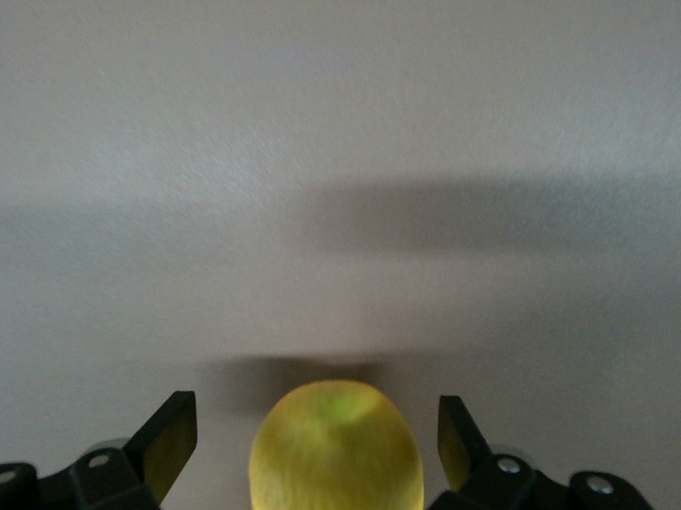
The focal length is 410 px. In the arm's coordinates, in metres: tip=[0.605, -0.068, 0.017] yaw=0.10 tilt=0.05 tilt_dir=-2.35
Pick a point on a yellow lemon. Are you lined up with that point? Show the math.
Yellow lemon: pixel (334, 446)
Spot straight below the gripper: (317, 415)
Gap right in the image ≈ 0.008 m
Gap up in the image ≈ 0.002 m
Image right, in the arm's axes = (cos(yaw), sin(yaw)) = (cos(0.10), sin(0.10)) = (0.995, 0.100)
Image up, in the arm's axes = (-sin(yaw), cos(yaw)) = (-0.100, 0.995)
Move = gap right × image right + gap up × image up = 0.008 × (0.995, 0.100) + 0.002 × (-0.100, 0.995) = (0.008, 0.003) m
Goal = tip + move = (0.605, -0.068) + (0.008, 0.003) = (0.613, -0.065) m
Distance to move = √(0.008² + 0.003²) = 0.009 m
Lined up (within 0.02 m)? 0.009 < 0.02, so yes
